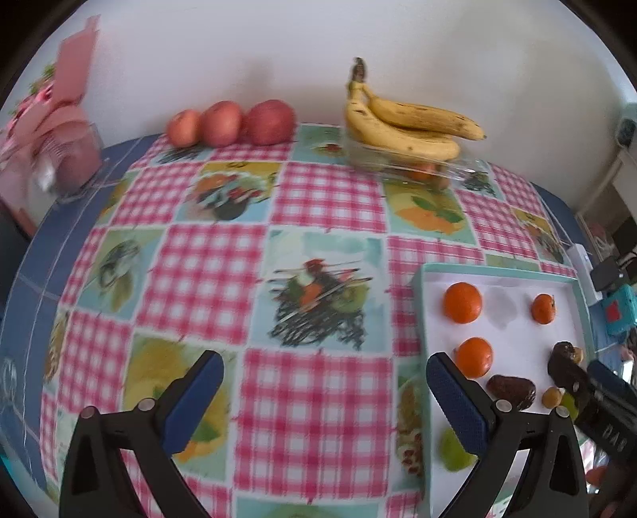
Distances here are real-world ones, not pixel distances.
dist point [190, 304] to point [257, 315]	2.7 inches
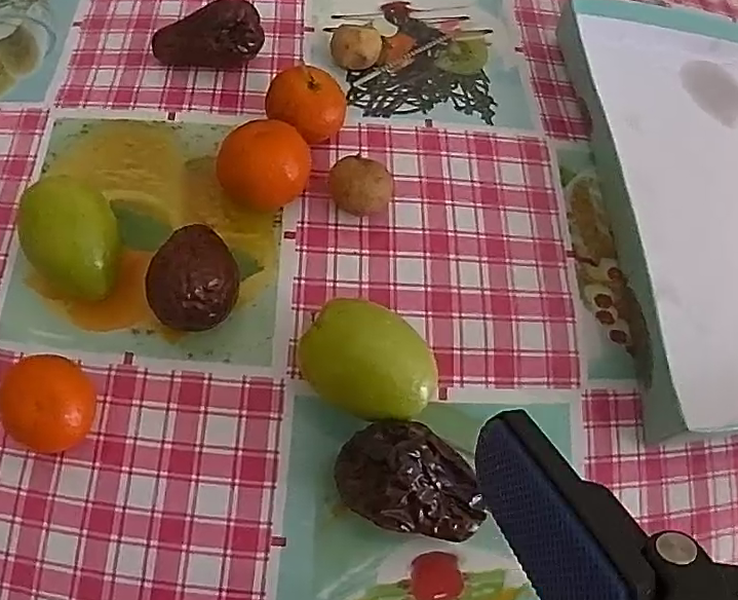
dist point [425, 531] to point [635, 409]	4.5 inches
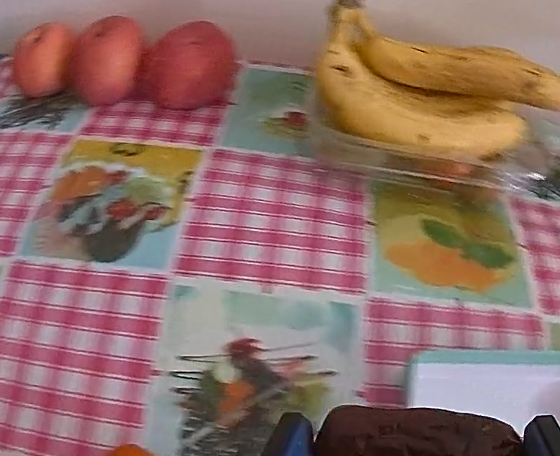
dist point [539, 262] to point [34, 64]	18.4 inches
